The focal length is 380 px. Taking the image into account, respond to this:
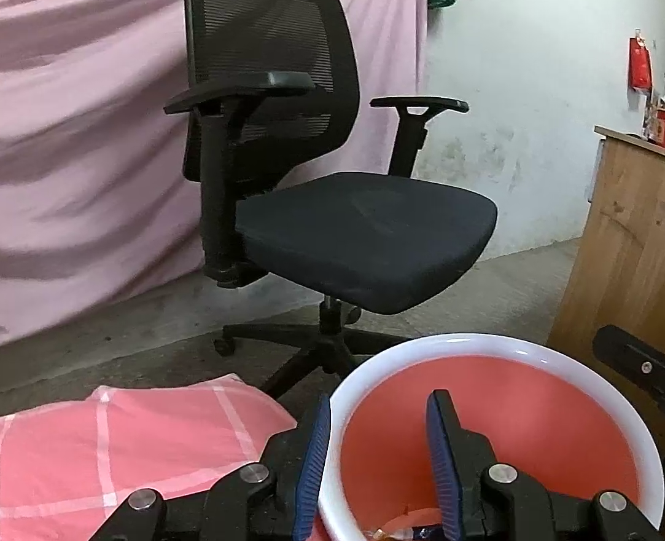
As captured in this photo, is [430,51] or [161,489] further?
[430,51]

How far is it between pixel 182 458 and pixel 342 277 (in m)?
0.264

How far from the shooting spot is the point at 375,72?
94.7 cm

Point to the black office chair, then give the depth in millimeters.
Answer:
[347,235], 492 millimeters

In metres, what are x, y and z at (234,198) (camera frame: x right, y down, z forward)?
(-0.125, -0.092, 0.463)

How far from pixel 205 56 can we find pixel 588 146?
80.31 inches

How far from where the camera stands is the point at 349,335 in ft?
2.711

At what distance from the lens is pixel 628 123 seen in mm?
1839

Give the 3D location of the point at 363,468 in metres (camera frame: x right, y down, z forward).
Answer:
(0.024, 0.165, 0.286)

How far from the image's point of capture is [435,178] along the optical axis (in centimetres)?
129.1

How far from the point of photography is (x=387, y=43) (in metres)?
0.922

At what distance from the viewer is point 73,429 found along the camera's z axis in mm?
212

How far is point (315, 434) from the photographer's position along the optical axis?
0.297 ft

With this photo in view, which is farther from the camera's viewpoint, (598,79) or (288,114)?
(598,79)

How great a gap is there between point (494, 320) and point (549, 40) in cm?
127.8

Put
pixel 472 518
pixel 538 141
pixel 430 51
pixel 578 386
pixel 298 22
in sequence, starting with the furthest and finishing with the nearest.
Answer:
1. pixel 538 141
2. pixel 430 51
3. pixel 298 22
4. pixel 578 386
5. pixel 472 518

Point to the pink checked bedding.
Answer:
(64, 482)

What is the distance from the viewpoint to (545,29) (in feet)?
3.970

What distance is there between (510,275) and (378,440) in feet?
4.693

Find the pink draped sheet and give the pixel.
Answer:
(34, 137)
